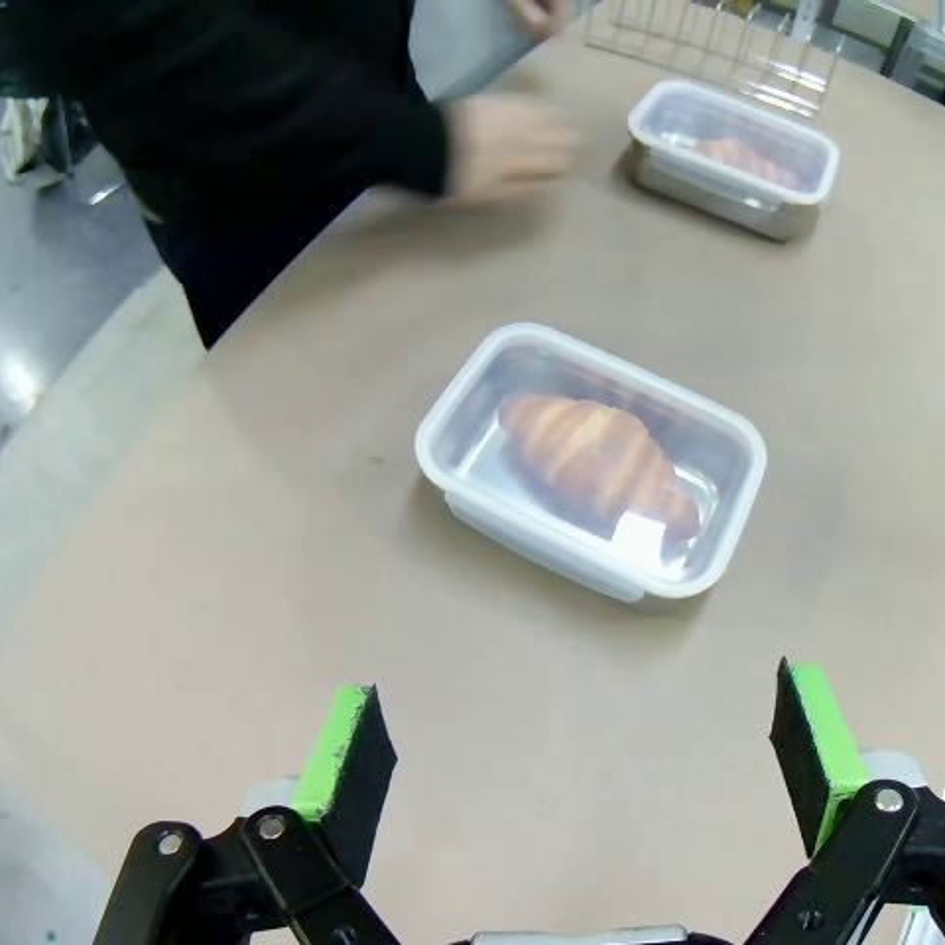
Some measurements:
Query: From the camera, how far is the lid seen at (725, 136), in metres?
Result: 0.667 m
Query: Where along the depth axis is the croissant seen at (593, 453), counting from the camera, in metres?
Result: 0.474 m
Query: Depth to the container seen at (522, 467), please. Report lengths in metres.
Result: 0.473 m
